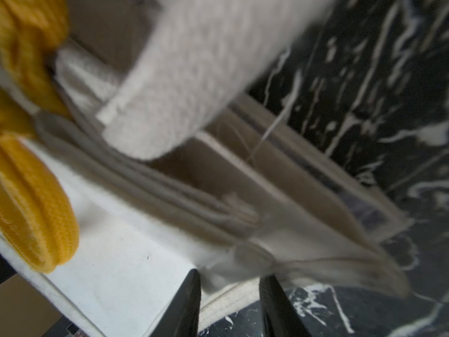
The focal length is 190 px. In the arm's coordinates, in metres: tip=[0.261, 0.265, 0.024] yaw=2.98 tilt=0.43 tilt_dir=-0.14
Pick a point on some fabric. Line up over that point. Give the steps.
Fabric: pixel (13, 186)
Where the gripper would land: (233, 277)
Offset right in the picture ≈ -0.078 m
Offset up in the picture ≈ 0.048 m
Picture right, in the arm's axes = (cos(yaw), sin(yaw)) = (cos(2.98), sin(2.98)) = (-0.987, 0.161)
Picture up, in the arm's axes = (-sin(yaw), cos(yaw)) = (-0.161, -0.987)
Move = offset right × picture right + offset up × picture up = -0.078 × (-0.987, 0.161) + 0.048 × (-0.161, -0.987) = (0.069, -0.060) m
Target = tip + move = (0.261, 0.265) + (0.069, -0.060) = (0.330, 0.205) m
Length of the move = √(0.069² + (-0.060)²) = 0.091 m
Already lined up (within 0.02 m)? 0.091 ≥ 0.02, so no
